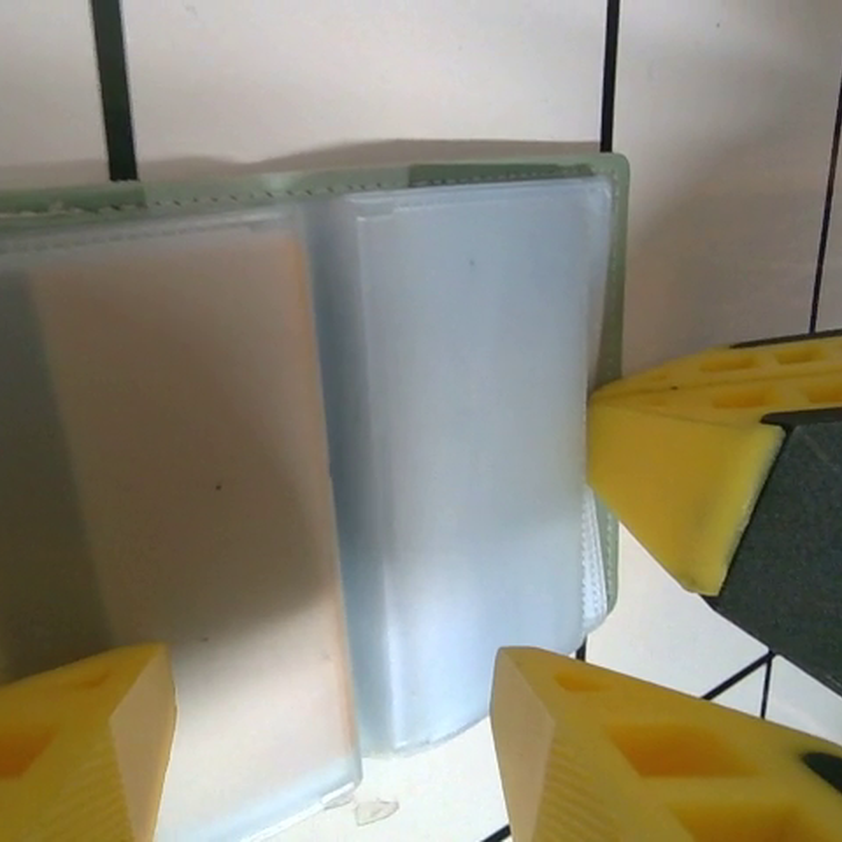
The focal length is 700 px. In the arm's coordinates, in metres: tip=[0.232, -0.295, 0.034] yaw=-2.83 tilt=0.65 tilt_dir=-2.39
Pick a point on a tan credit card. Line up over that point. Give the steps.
Tan credit card: pixel (188, 492)
Where the gripper would land: (276, 632)
Error right in the picture ≈ -0.013 m
Error up in the picture ≈ 0.024 m
Picture right, in the arm's axes = (cos(yaw), sin(yaw)) = (cos(-2.83), sin(-2.83)) = (-0.952, -0.307)
Picture up, in the arm's axes = (-sin(yaw), cos(yaw)) = (0.307, -0.952)
Move = error right · picture right + error up · picture up = -0.013 · (-0.952, -0.307) + 0.024 · (0.307, -0.952) = (0.020, -0.019) m
New position = tip + move = (0.232, -0.295) + (0.020, -0.019) = (0.252, -0.314) m
Distance to move = √(0.020² + (-0.019)²) = 0.028 m
Lined up already (within 0.02 m)? 0.028 ≥ 0.02, so no
